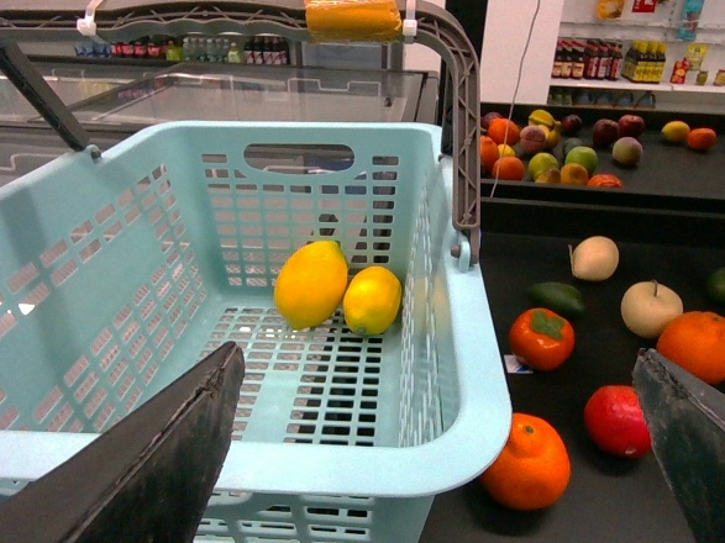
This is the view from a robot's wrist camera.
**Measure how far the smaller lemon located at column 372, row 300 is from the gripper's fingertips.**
0.358m

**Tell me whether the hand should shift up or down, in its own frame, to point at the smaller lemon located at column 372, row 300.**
Down

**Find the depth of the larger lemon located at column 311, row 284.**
0.461m

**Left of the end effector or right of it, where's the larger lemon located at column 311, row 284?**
Left

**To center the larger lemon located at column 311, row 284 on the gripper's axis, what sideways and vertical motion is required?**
Left 0.085m, down 0.181m

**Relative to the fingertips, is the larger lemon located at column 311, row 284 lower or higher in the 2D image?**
Higher

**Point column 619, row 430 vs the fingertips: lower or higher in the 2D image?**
Lower

